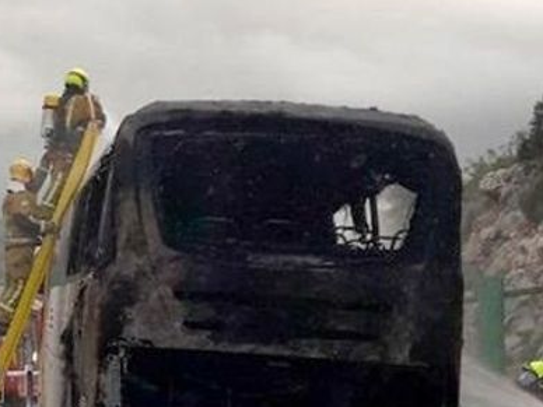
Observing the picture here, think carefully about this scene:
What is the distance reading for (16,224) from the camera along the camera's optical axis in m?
16.2

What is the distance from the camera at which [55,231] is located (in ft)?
49.3

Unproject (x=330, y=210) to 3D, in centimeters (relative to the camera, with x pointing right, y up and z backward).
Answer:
(37, -4, -969)

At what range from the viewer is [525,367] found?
1326 cm

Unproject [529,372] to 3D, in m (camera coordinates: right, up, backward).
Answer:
(2.11, -1.39, -12.79)

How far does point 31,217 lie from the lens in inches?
620

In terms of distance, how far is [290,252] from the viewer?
9.42 metres

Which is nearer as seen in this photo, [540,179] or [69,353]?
[69,353]

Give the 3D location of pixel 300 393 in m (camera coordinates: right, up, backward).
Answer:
(0.17, -1.12, -9.17)

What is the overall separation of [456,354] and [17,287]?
8.66 metres

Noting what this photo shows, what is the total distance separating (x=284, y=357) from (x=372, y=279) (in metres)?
0.72

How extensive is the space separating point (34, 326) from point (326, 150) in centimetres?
996

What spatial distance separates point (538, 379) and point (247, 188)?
4001 millimetres

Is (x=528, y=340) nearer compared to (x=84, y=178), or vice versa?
(x=84, y=178)

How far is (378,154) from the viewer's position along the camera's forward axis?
9.61 meters

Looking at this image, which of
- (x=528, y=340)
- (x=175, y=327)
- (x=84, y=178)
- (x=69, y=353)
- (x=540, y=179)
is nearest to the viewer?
(x=175, y=327)

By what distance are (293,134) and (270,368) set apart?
1444 millimetres

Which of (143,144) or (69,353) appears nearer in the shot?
(143,144)

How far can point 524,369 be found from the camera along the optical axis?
43.5 feet

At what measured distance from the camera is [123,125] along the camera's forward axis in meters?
9.46

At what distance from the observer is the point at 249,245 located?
9417 mm

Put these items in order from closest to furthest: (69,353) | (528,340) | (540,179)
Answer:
1. (69,353)
2. (528,340)
3. (540,179)

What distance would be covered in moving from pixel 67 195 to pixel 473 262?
86.6 feet
